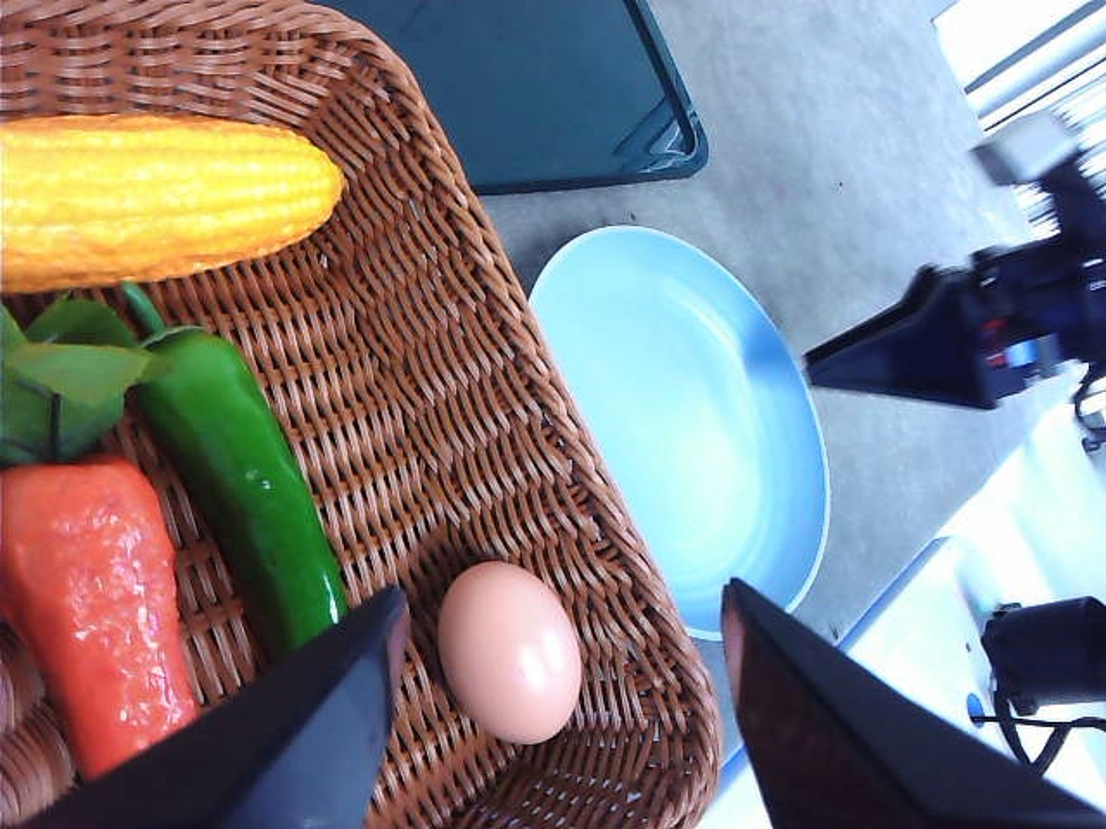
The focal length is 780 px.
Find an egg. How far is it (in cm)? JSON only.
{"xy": [510, 653], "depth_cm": 24.6}
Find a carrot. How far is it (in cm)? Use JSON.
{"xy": [94, 607], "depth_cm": 18.5}
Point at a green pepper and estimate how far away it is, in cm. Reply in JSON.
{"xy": [242, 486], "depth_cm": 22.0}
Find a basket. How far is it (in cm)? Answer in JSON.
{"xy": [571, 517], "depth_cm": 27.5}
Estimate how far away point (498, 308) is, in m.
0.272
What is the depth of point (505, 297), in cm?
27.1
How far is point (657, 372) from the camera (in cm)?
40.2
